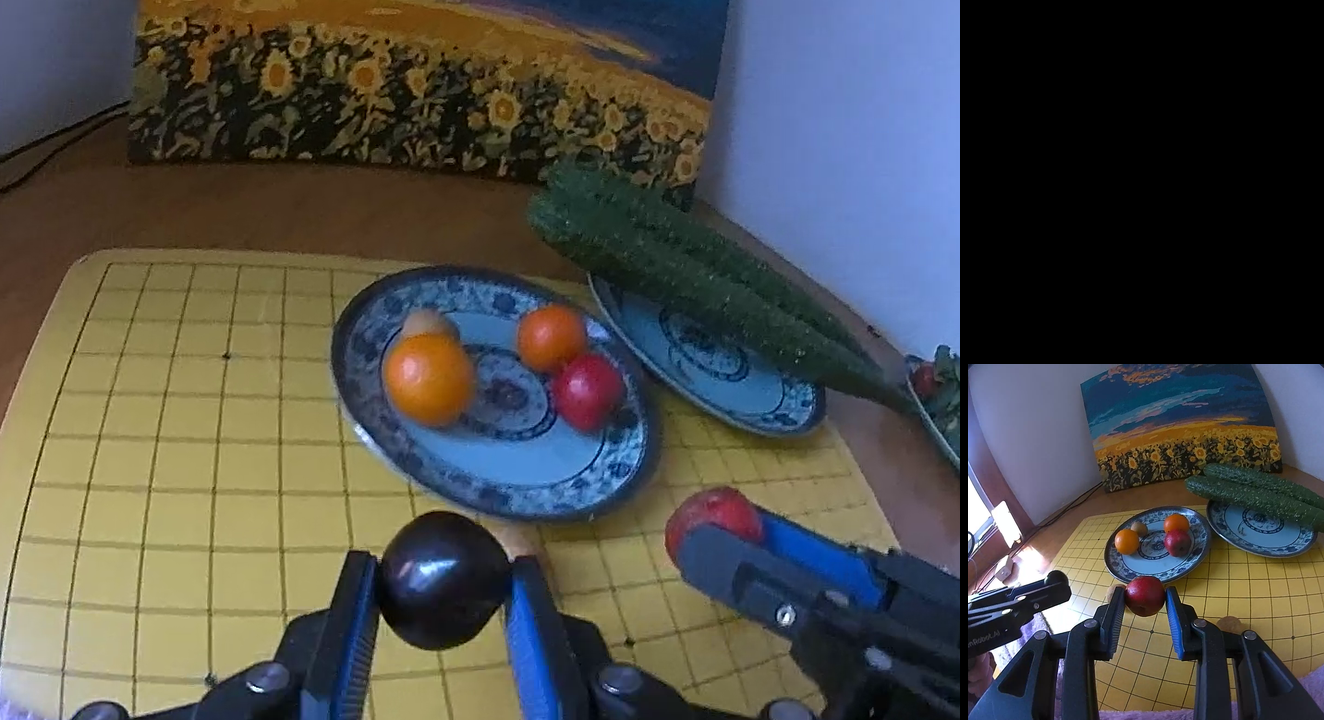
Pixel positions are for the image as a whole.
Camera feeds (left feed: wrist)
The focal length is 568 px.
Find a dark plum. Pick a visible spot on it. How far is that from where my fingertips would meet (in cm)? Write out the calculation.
Where the fingertips would meet: pixel (435, 572), depth ≈ 13.1 cm
Dark plum: pixel (445, 578), depth ≈ 10.7 cm
Ahead = object depth - fingertip depth = 10.7 - 13.1 = -2.4 cm
Right of the fingertips ≈ 0.2 cm
Down from the fingertips ≈ -0.5 cm
Total distance = sqrt(ahead^2 + right^2 + down^2) = sqrt((-2.4)^2 + 0.2^2 + (-0.5)^2) = 2.5 cm
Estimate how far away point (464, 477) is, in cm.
21.1
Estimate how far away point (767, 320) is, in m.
0.283
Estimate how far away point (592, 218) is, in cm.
28.5
